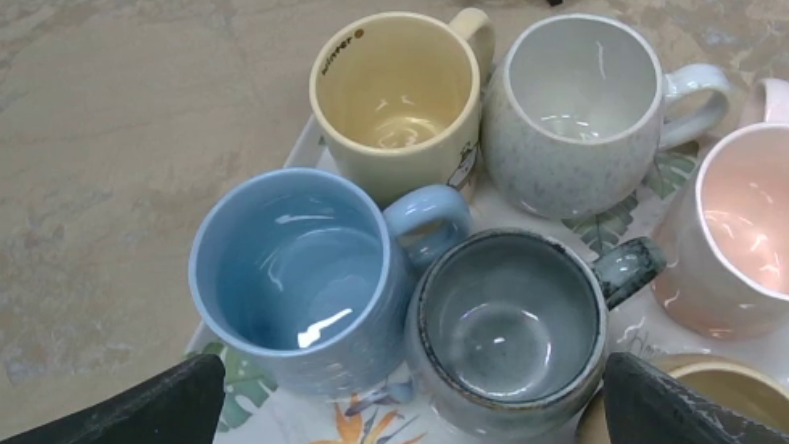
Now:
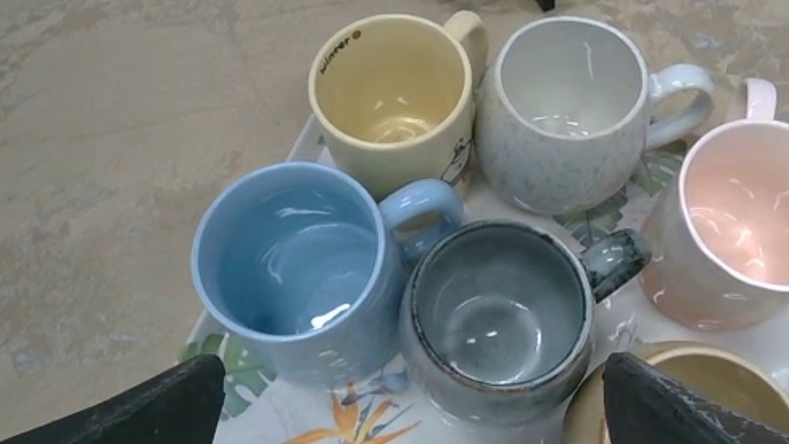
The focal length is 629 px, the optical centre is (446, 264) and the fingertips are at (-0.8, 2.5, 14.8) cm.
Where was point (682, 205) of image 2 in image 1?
[698, 212]
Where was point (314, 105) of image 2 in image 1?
[315, 106]
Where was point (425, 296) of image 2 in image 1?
[432, 306]
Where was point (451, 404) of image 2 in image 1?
[458, 418]
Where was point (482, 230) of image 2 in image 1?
[491, 240]
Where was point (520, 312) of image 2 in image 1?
[529, 321]
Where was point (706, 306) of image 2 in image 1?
[720, 314]
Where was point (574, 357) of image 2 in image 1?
[587, 374]
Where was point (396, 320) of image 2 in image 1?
[402, 331]
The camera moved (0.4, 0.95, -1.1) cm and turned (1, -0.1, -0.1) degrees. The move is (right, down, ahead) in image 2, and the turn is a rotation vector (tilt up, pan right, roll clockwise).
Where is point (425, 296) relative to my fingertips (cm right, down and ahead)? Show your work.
Same point in image 1: (432, 306)
Lens distortion: small
Corrected for the turn = (432, 306) rotated by (-1, 0.1, 0.1) degrees = (433, 317)
Shift in y = 317 − 296 = 21 px
Pixels from centre = 317 − 264 = 53 px
Depth = (focal length × move down − pixels from centre × move ahead) / shift = (629 × 0.95 − 53 × (-1.1)) / 21 = (597.55 − (-58.3)) / 21 = 655.85 / 21 = 31.2 cm
Right of the camera = (x − centre x) × depth / focal length = (425 − 446) × 31.2 / 629 = -1.0 cm
Down from the camera = (y − centre y) × depth / focal length = (296 − 264) × 31.2 / 629 = 1.6 cm
From the fingertips = (right, down, depth) − fingertips = (-1.0, 1.6, 31.2) − (-0.8, 2.5, 14.8) = (-0.2, -0.9, 16.4) cm
If I closed now, would that point be between the fingertips? no
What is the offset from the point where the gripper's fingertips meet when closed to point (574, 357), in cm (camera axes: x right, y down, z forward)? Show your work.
Same point in image 1: (587, 374)
Lens distortion: small
Corrected for the turn = (587, 374) rotated by (-1, 0.1, 0.1) degrees = (588, 386)
Shift in y = 386 − 357 = 29 px
Pixels from centre = 386 − 264 = 122 px
Depth = (focal length × move down − pixels from centre × move ahead) / shift = (629 × 0.95 − 122 × (-1.1)) / 29 = (597.55 − (-134.2)) / 29 = 731.75 / 29 = 25.2 cm
Right of the camera = (x − centre x) × depth / focal length = (574 − 446) × 25.2 / 629 = 5.1 cm
Down from the camera = (y − centre y) × depth / focal length = (357 − 264) × 25.2 / 629 = 3.7 cm
From the fingertips = (right, down, depth) − fingertips = (5.1, 3.7, 25.2) − (-0.8, 2.5, 14.8) = (5.9, 1.2, 10.4) cm
If I closed now, would that point be between the fingertips? no
